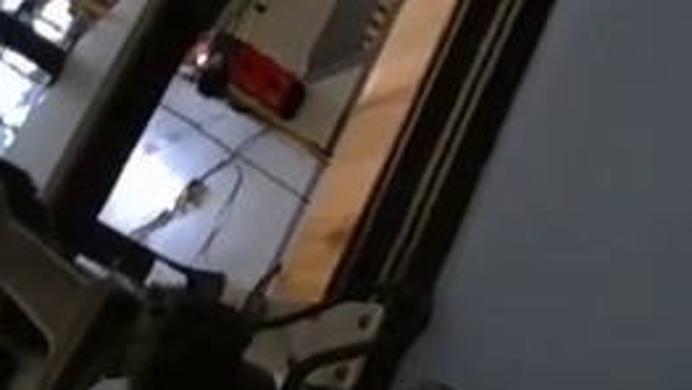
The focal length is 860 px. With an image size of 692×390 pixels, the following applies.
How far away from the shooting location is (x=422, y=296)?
1.535 feet

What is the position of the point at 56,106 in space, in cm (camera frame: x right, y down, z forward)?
(-37.3, -11.5, 107.2)

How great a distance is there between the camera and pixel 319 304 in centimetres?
51.0

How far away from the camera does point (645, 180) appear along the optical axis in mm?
395

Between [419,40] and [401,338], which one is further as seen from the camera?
[419,40]

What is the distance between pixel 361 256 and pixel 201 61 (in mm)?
2815

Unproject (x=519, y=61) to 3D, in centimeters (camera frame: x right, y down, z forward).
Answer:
(9.6, -7.5, 51.9)

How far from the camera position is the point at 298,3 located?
3909mm

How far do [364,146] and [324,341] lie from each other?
184 mm

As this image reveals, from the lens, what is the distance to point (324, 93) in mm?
3128

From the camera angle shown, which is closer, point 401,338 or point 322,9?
point 401,338

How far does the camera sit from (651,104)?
1.380 ft

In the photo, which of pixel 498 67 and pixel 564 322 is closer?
pixel 564 322

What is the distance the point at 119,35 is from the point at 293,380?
0.564 meters

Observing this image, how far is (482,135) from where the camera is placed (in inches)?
19.76

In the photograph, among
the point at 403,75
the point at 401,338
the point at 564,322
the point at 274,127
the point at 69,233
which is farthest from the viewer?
the point at 274,127

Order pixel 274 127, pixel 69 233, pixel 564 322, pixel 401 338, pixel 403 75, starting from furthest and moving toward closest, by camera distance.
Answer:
pixel 274 127 → pixel 69 233 → pixel 403 75 → pixel 401 338 → pixel 564 322

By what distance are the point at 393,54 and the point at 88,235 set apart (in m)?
0.346

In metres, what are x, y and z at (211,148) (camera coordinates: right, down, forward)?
(-0.567, -0.193, 3.578)

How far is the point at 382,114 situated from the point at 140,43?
336mm

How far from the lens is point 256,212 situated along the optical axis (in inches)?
120.30

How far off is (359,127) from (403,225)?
0.146 metres

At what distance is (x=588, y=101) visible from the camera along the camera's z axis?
1.500ft
